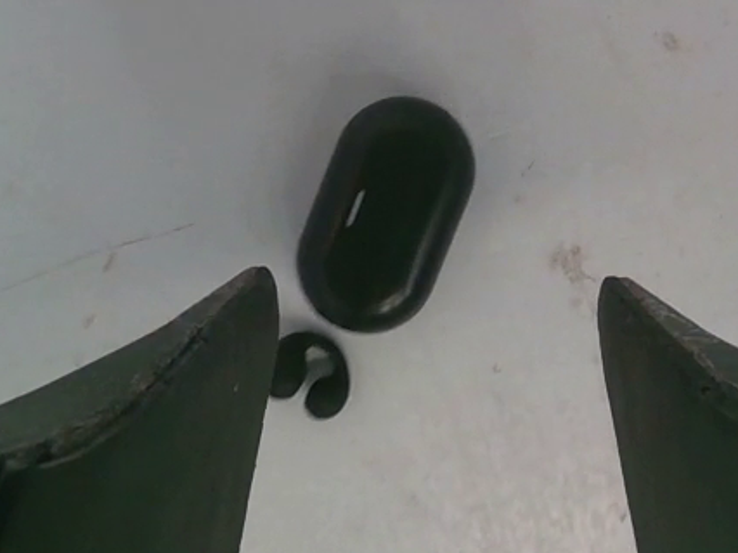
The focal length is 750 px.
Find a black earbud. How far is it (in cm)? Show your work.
Pixel: (307, 352)
Opposite edges: (306, 409), (319, 334)
Span in pixels = sqrt((319 - 306)**2 + (409 - 334)**2) = 76 px
True span ~ 2.2 cm
Distance = focal length * true span / span in pixels = 750 * 2.2 / 76 = 21.7 cm
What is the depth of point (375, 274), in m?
0.201
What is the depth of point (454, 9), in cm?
21.8
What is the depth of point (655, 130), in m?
0.220
